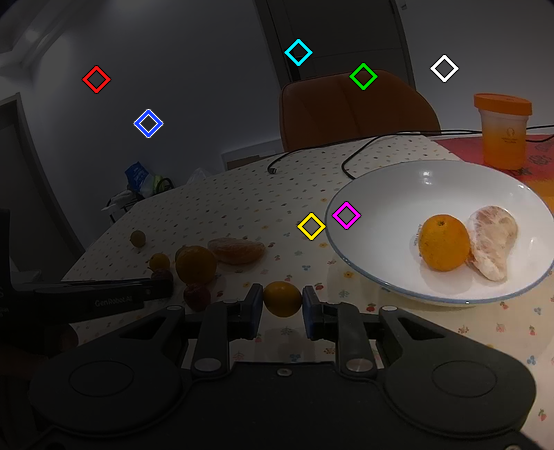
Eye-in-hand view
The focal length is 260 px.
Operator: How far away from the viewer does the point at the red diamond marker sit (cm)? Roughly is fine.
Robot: 141 centimetres
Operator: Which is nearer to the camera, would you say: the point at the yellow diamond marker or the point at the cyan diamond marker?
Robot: The point at the yellow diamond marker
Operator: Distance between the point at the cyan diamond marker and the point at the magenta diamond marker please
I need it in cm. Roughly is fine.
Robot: 155 centimetres
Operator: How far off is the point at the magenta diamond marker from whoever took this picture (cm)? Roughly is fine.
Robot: 22 centimetres
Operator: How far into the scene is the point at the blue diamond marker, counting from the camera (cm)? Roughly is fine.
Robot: 163 centimetres
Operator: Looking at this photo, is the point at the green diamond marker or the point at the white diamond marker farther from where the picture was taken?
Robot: The point at the white diamond marker
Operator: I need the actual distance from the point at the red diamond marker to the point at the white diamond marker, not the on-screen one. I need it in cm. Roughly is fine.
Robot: 242 centimetres
